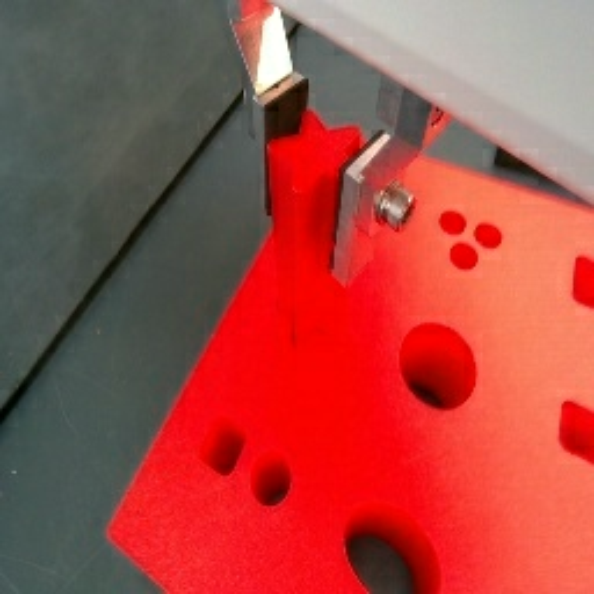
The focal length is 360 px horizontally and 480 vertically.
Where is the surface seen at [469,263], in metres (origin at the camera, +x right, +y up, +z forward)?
(0.104, 0.016, 0.208)

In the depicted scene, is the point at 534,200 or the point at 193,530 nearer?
the point at 193,530

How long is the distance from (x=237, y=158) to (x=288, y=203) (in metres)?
0.23

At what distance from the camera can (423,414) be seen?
0.17m

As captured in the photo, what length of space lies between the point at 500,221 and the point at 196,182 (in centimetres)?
24.6

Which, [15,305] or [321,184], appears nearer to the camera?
[321,184]

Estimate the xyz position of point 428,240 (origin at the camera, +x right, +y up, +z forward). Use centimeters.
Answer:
(8.0, 2.6, 21.1)

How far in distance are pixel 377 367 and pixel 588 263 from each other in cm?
12.7

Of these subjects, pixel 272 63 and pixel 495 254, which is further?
pixel 495 254

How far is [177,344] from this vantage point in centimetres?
25.5

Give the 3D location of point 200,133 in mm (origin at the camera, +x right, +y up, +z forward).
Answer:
(-87, 121, 351)

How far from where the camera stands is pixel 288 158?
126 millimetres

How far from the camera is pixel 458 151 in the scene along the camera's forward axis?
31.8 cm

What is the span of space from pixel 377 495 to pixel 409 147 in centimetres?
10.5

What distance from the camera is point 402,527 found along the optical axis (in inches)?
6.21

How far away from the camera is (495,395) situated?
166 mm

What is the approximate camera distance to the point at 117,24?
0.31 m

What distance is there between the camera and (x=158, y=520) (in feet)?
0.51

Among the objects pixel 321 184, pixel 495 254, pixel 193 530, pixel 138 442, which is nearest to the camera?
pixel 321 184

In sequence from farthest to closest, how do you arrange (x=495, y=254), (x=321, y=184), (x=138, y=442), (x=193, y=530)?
(x=138, y=442)
(x=495, y=254)
(x=193, y=530)
(x=321, y=184)

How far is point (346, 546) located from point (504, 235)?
6.13 inches

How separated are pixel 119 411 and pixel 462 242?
0.744 ft

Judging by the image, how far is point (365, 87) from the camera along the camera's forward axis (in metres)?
0.38
